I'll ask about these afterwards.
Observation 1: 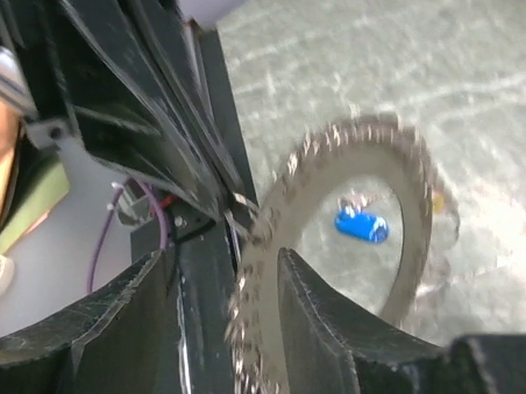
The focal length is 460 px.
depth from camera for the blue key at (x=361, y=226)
Approximately 392 mm.

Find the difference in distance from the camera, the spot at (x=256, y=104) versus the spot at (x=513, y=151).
Approximately 181 mm.

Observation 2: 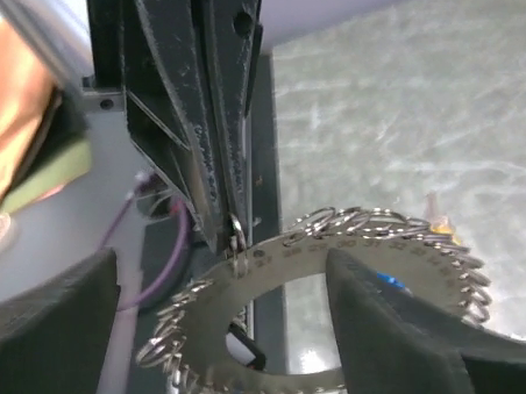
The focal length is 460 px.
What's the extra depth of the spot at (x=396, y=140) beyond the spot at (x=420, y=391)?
Approximately 426 mm.

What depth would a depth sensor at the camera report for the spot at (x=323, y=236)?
Approximately 170 mm.

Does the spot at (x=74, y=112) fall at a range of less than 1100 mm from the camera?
Yes.

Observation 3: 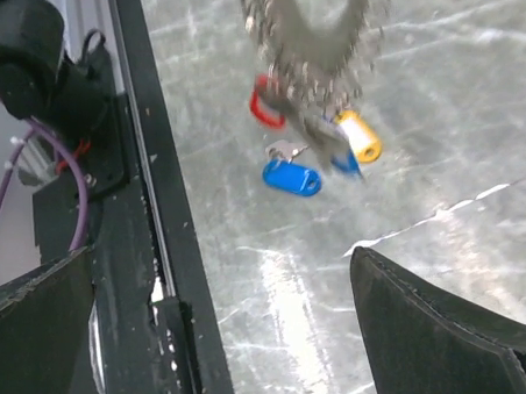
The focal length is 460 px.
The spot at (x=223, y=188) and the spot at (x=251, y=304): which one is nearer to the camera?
The spot at (x=251, y=304).

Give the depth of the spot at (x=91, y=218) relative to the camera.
Approximately 416 mm.

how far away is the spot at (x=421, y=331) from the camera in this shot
Approximately 95 mm.

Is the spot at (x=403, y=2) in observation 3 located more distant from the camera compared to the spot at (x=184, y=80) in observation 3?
No.

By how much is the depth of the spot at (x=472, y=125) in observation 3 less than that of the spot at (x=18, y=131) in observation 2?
432 mm.

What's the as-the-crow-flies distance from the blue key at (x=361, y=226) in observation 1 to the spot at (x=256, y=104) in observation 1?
Approximately 224 mm.

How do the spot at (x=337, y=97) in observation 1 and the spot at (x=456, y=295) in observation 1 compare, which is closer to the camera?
The spot at (x=456, y=295) in observation 1.

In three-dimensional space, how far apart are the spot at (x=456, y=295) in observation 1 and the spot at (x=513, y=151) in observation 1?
Approximately 124 mm.

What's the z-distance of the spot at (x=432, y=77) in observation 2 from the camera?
Approximately 544 mm.

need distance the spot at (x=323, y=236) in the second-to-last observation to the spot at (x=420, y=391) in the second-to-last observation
Approximately 97 mm.

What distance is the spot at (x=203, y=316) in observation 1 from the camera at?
Approximately 431 mm.

